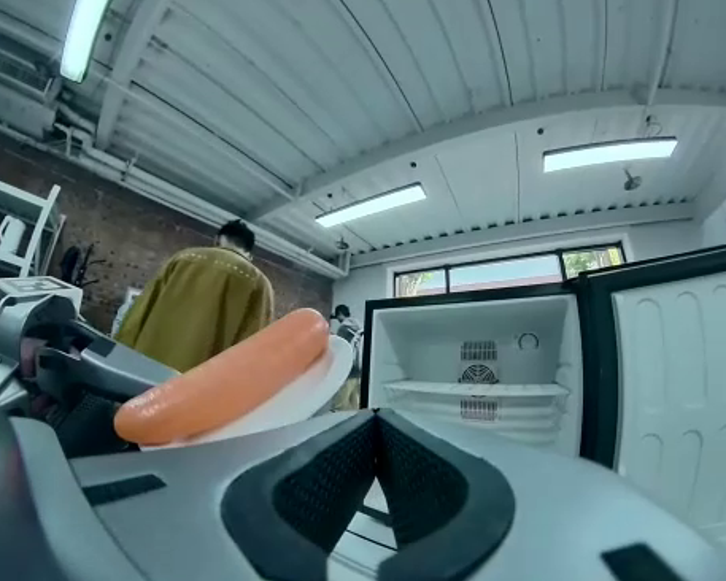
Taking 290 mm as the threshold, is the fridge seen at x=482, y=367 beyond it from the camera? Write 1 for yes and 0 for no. 1
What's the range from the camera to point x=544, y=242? 272.1 cm
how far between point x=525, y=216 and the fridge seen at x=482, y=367 309.9 cm
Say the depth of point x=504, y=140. 167.7 cm
